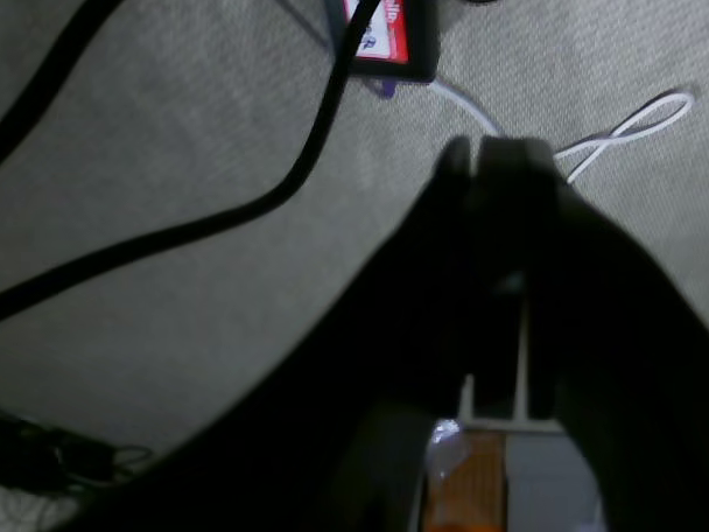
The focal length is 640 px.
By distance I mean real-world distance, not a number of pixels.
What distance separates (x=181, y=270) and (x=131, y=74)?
15.35 inches

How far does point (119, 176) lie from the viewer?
0.944 m

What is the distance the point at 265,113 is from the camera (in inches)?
31.45

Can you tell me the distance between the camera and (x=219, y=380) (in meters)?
1.447

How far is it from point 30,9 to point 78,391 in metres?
1.022

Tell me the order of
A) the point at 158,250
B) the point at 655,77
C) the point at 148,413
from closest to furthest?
the point at 655,77 → the point at 158,250 → the point at 148,413

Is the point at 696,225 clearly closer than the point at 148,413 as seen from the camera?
Yes

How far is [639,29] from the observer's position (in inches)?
23.46

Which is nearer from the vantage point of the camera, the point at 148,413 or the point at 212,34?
the point at 212,34

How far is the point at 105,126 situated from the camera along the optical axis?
866mm

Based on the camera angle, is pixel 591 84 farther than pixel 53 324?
No

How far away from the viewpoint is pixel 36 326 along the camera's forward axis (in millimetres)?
1339

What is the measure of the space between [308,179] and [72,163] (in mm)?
306

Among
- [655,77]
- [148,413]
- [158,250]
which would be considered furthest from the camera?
[148,413]

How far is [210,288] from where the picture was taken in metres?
1.144

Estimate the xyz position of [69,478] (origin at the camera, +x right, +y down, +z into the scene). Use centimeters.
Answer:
(-72.5, 56.1, 193.6)

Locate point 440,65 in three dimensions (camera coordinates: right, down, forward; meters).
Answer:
(0.094, -0.217, 0.685)

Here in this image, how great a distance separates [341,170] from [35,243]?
0.528 meters

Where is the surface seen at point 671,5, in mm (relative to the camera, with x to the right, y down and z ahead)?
(307, -257, 567)

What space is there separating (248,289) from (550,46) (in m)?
0.675

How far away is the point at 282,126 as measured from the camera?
0.808 meters

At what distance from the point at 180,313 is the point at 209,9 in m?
0.651

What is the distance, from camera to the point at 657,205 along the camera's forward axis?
79.6 cm
